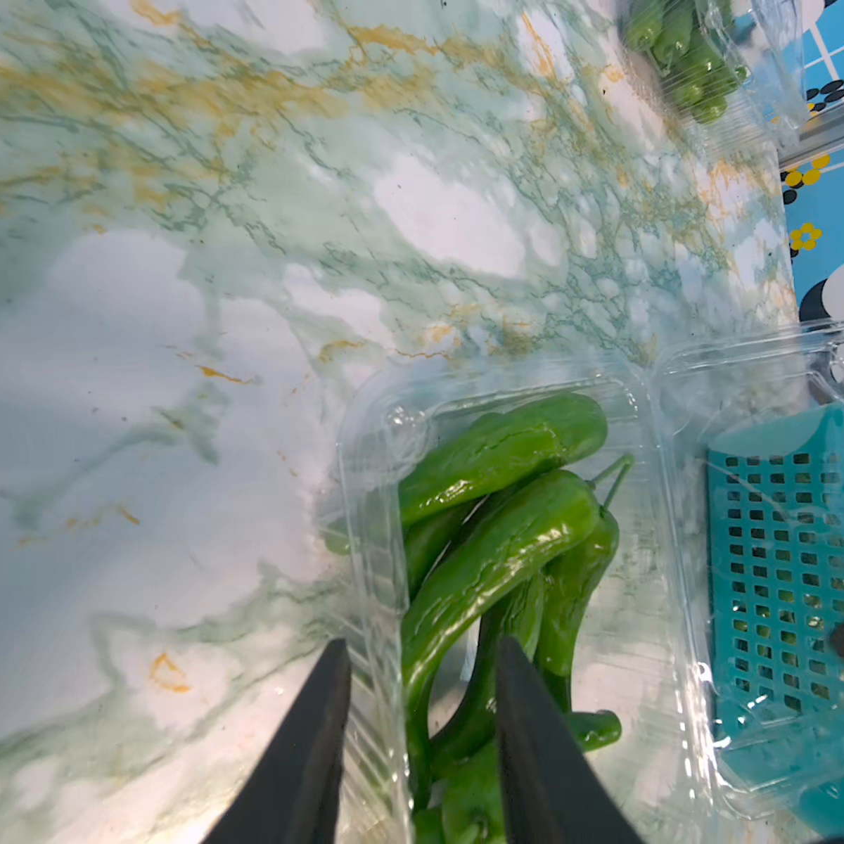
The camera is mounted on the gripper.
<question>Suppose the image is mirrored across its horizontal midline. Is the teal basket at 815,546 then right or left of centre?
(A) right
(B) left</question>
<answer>A</answer>
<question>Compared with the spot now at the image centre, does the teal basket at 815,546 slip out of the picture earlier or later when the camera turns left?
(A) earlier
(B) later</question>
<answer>A</answer>
